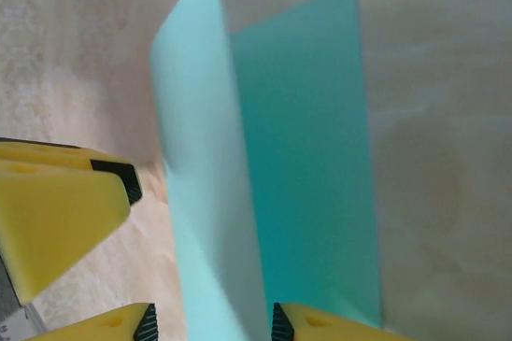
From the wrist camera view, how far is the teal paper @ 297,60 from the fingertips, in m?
0.073 m.

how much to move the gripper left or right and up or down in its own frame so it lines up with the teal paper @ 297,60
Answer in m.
Right by 0.023 m, up by 0.059 m.

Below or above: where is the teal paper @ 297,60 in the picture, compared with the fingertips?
Above.

